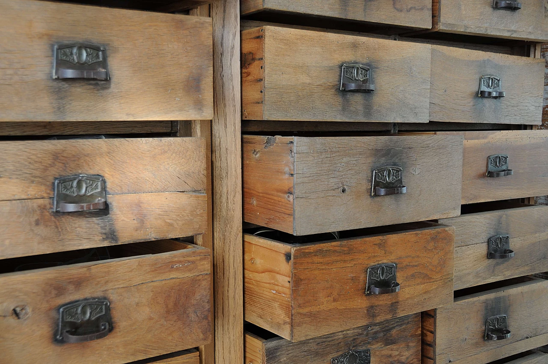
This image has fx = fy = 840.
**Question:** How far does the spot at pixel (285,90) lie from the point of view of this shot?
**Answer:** 116.9 centimeters.

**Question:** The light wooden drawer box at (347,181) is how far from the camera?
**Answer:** 114.9 centimeters.

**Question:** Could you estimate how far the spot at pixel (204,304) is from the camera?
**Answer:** 110.0 centimeters.

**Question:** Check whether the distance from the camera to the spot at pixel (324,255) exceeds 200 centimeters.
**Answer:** No.

